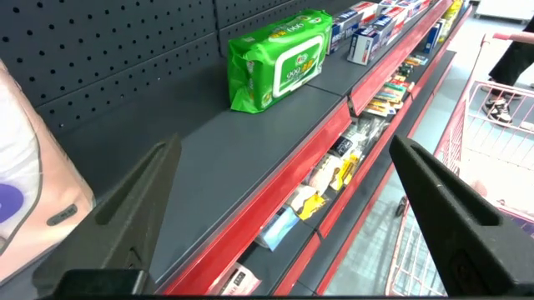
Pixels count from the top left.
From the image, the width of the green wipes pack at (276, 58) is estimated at 0.109 m.
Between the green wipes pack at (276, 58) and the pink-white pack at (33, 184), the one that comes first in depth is the pink-white pack.
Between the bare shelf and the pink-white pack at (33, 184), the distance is 0.234 m.
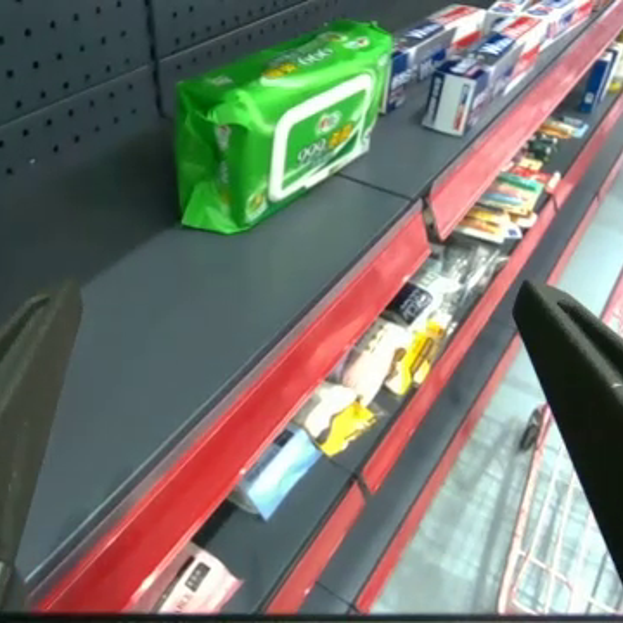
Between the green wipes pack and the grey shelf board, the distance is 0.152 m.
